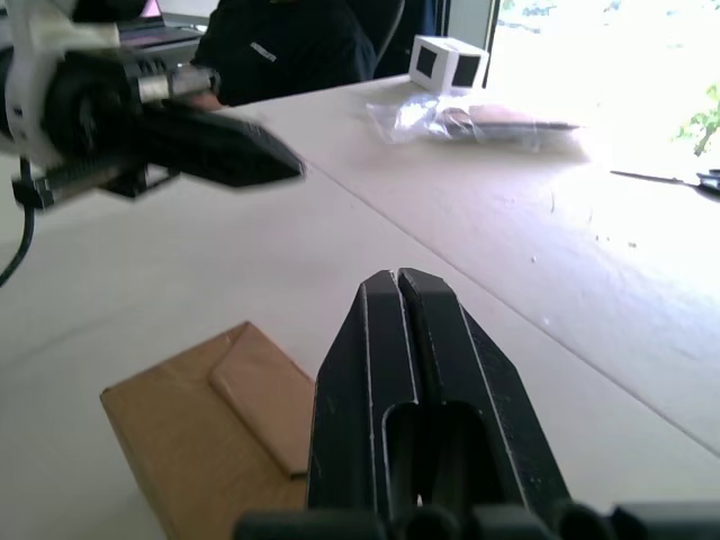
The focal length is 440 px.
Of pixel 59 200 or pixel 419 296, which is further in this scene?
pixel 59 200

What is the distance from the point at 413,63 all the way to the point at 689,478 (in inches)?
26.23

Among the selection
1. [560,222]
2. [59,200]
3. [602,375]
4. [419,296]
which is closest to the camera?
[419,296]

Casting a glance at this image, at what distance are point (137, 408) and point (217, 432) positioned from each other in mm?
35

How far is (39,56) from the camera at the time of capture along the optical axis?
0.528 ft

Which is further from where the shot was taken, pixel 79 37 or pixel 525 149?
pixel 525 149

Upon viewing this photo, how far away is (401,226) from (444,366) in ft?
1.058

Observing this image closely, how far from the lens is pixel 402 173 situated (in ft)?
1.506

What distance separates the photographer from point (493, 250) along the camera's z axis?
1.169 feet

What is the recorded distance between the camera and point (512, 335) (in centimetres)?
28.4

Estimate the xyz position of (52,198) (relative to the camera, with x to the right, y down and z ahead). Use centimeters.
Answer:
(-11.1, -2.6, 15.4)

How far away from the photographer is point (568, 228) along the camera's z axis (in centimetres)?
38.1

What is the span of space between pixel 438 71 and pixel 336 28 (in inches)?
13.25

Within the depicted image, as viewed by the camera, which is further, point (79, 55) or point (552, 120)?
point (552, 120)

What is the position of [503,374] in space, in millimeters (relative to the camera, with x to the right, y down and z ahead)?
(21, 16, 66)

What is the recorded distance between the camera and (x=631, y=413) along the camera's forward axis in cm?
23.6

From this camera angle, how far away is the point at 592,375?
0.846ft

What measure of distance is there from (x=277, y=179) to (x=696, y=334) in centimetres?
28.4

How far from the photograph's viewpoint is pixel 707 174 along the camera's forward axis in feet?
1.390

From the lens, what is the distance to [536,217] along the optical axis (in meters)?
0.396

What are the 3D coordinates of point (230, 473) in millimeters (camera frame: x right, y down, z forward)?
(-45, 69, 147)

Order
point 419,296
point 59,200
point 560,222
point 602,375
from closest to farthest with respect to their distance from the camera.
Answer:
point 419,296
point 59,200
point 602,375
point 560,222

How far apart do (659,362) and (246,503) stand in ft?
0.831
